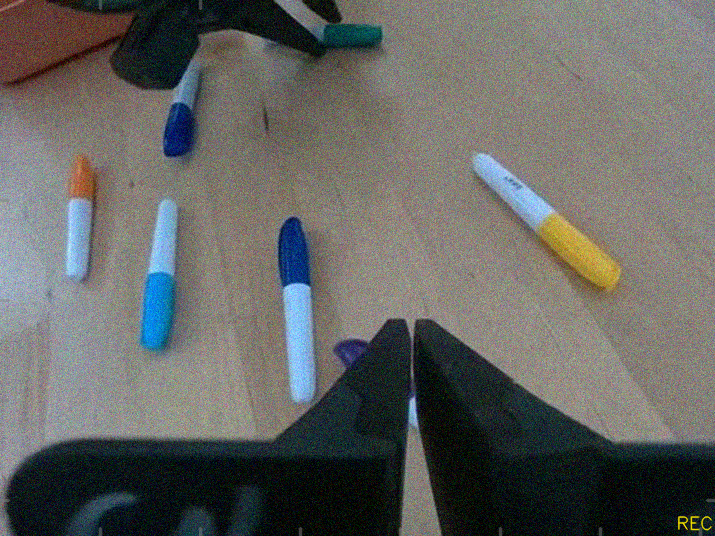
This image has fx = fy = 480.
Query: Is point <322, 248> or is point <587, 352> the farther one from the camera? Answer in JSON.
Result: {"value": "point <322, 248>"}
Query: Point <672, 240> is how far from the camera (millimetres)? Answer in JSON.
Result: {"value_mm": 197}
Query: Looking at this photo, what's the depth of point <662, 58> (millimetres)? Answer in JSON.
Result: {"value_mm": 249}
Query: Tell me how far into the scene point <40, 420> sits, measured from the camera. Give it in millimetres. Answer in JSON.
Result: {"value_mm": 220}
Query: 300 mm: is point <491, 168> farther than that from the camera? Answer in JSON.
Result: {"value": false}
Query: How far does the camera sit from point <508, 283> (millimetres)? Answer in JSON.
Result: {"value_mm": 203}
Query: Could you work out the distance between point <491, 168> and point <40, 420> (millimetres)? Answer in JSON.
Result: {"value_mm": 236}
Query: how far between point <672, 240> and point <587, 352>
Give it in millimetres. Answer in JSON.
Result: {"value_mm": 63}
